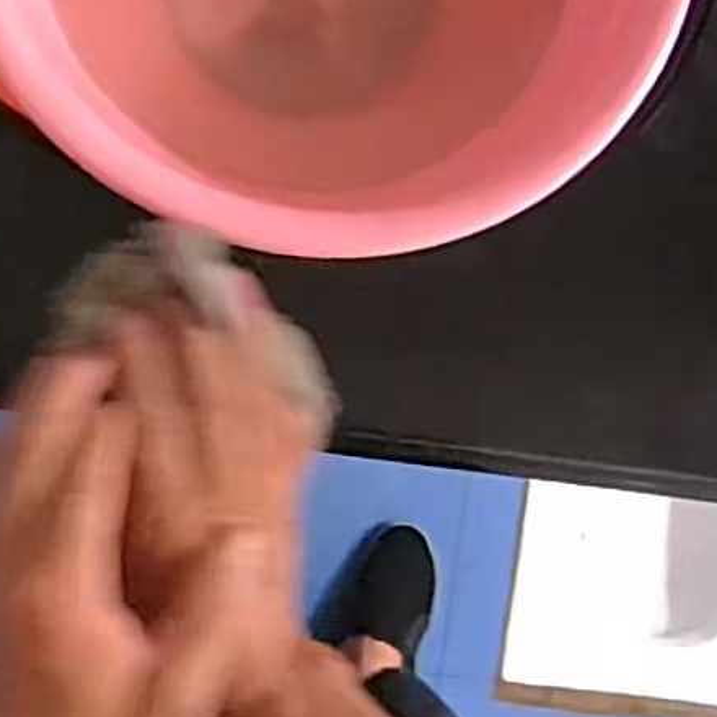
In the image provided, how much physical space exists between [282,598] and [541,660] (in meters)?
1.192

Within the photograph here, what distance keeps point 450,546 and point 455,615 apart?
0.080 metres

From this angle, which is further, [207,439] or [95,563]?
[207,439]

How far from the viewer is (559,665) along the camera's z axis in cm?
152.0

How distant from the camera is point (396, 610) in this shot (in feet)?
4.038

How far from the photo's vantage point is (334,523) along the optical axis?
51.11 inches

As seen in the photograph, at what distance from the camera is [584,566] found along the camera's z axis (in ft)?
4.952

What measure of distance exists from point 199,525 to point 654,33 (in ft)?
0.982

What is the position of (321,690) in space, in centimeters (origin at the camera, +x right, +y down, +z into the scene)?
(-1.5, 12.3, 40.2)

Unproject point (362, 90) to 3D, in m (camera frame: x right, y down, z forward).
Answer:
(0.002, -0.156, 0.559)

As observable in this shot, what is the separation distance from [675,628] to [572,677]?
16.9cm

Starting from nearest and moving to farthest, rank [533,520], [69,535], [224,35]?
[69,535], [224,35], [533,520]

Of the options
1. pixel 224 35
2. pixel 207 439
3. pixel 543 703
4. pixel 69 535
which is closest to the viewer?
pixel 69 535

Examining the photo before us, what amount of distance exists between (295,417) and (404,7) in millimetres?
257

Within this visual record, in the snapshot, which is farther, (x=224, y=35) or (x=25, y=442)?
(x=224, y=35)

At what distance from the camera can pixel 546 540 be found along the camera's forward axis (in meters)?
1.531

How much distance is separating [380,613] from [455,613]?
0.366 ft

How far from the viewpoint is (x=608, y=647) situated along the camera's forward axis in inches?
58.83

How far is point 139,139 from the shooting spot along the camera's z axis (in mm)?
465

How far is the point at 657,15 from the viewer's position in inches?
17.79

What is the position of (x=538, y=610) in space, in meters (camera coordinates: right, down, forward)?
(0.259, 0.357, 1.538)

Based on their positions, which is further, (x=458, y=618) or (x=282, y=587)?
(x=458, y=618)

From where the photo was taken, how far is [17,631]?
34.2 centimetres
